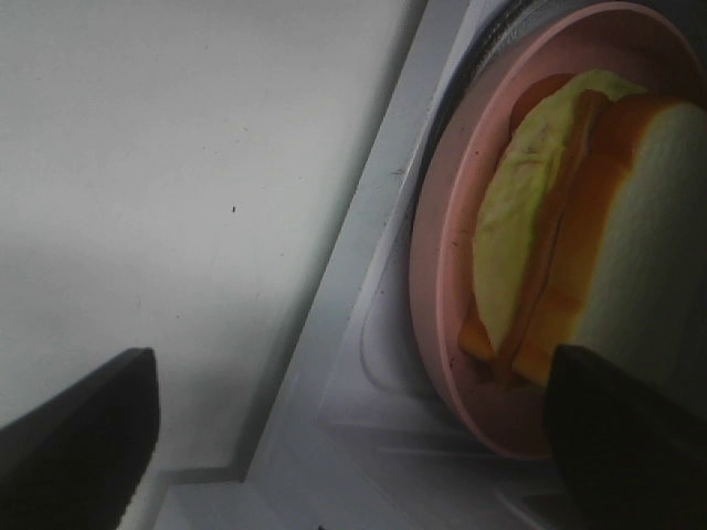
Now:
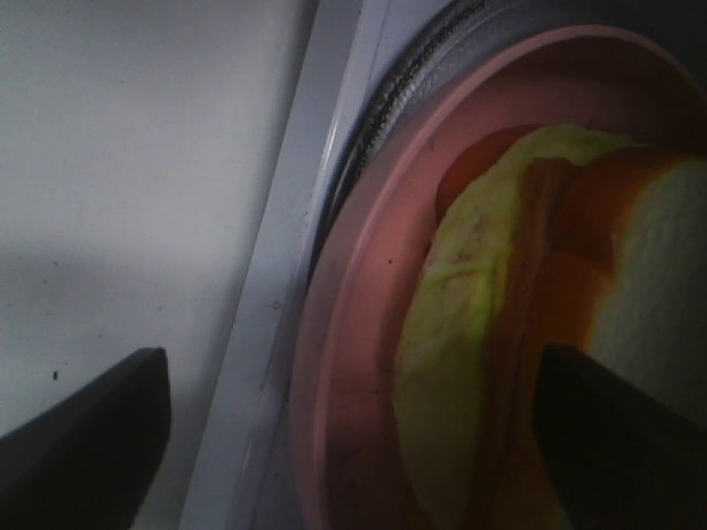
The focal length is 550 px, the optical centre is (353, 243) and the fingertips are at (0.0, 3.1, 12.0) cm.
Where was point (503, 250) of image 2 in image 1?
[558, 148]
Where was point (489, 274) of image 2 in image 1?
[546, 165]
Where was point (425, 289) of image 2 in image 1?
[504, 168]
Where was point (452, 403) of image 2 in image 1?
[510, 252]
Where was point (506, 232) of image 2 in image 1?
[560, 138]
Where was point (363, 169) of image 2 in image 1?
[470, 84]
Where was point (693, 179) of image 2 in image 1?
[688, 115]
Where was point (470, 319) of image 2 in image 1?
[529, 194]
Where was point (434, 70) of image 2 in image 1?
[520, 24]
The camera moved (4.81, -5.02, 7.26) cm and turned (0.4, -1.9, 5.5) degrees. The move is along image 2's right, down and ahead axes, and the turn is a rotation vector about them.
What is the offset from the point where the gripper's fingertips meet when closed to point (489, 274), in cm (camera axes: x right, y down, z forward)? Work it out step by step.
Match in image 1: (546, 165)
Lens distortion: small
With the camera's turn undone = (546, 165) rotated by (-0.4, 1.9, -5.5) degrees = (558, 149)
Shift in y = 149 - 274 = -125 px
Pixels from centre = 149 - 243 = -94 px
Depth = (focal length * move down - pixels from centre * move ahead) / shift = (550 * (-5.02) - (-94) * 7.26) / (-125) = (-2761 - (-682.44)) / (-125) = -2078.56 / (-125) = 16.6 cm
Right of the camera = (x - centre x) * depth / focal length = (489 - 353) * 16.6 / 550 = 4.1 cm
Down from the camera = (y - centre y) * depth / focal length = (274 - 243) * 16.6 / 550 = 0.9 cm
Offset = (right, down, depth) - fingertips = (4.1, 0.9, 16.6) - (0.0, 3.1, 12.0) = (4.1, -2.2, 4.6) cm
Would the fingertips close on that exact spot? no
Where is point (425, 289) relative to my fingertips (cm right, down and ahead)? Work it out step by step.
Match in image 1: (504, 168)
Lens distortion: small
With the camera's turn undone = (504, 168) rotated by (-0.4, 1.9, -5.5) degrees = (516, 156)
Shift in y = 156 - 289 = -133 px
Pixels from centre = 156 - 243 = -87 px
Depth = (focal length * move down - pixels from centre * move ahead) / shift = (550 * (-5.02) - (-87) * 7.26) / (-133) = (-2761 - (-631.62)) / (-133) = -2129.38 / (-133) = 16.0 cm
Right of the camera = (x - centre x) * depth / focal length = (425 - 353) * 16.0 / 550 = 2.1 cm
Down from the camera = (y - centre y) * depth / focal length = (289 - 243) * 16.0 / 550 = 1.3 cm
Offset = (right, down, depth) - fingertips = (2.1, 1.3, 16.0) - (0.0, 3.1, 12.0) = (2.1, -1.8, 4.0) cm
Would the fingertips close on that exact spot? no
